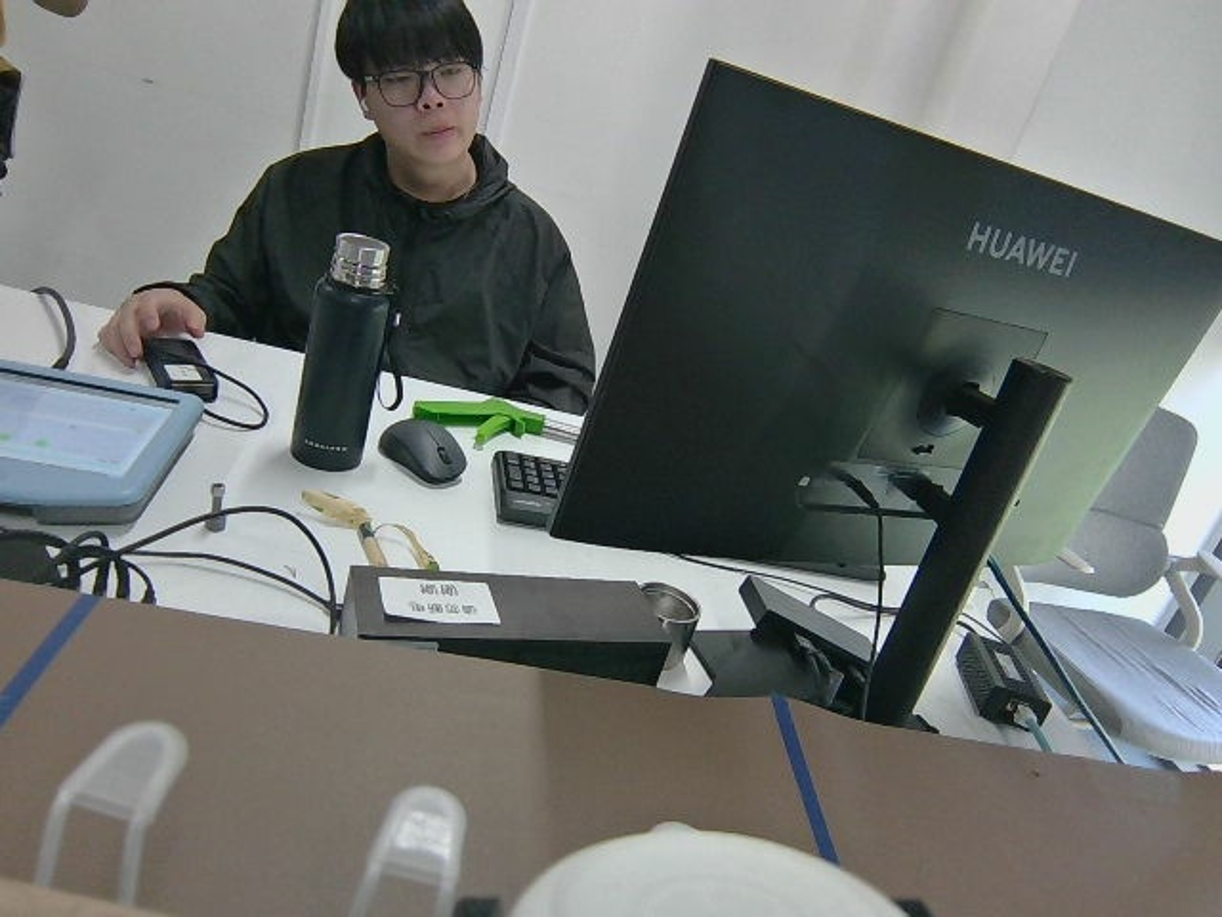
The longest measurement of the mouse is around 94 mm.
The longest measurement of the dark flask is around 231 mm.
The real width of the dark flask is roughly 70 mm.
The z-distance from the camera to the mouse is 924 mm.
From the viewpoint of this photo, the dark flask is 824 mm away.
